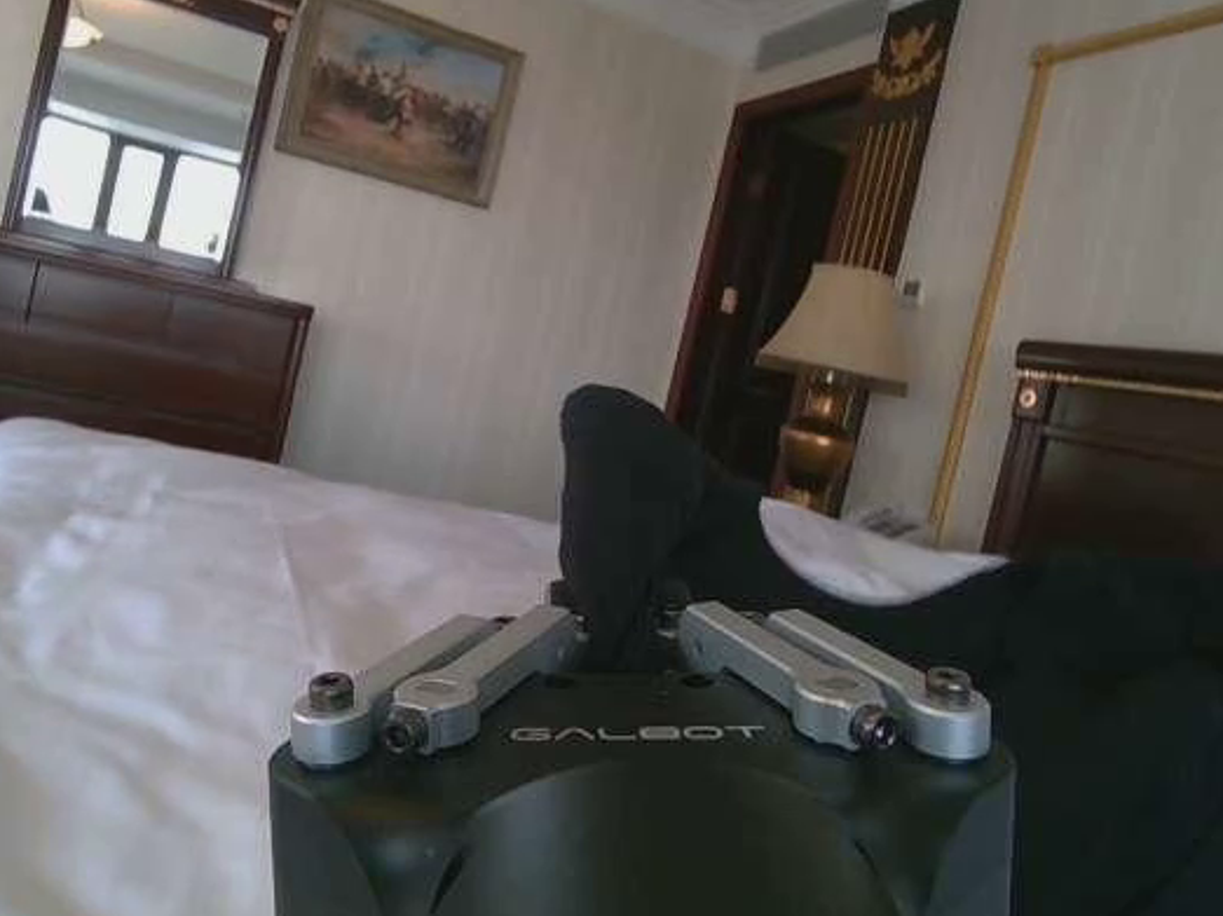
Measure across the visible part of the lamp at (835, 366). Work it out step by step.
Actual size ≈ 57.4 cm
Edges: (780, 453), (891, 280)
Size in pixels = √((891 - 780)² + (453 - 280)²) = 206 px
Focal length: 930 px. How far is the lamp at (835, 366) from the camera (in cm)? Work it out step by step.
Depth = focal length × actual size / size in pixels = 930 × 57.4 / 206 = 259.1 cm
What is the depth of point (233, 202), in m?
3.122
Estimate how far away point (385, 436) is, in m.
3.461
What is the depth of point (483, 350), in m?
3.578
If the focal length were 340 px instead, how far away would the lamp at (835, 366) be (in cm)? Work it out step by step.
Depth = focal length × actual size / size in pixels = 340 × 57.4 / 206 = 94.7 cm
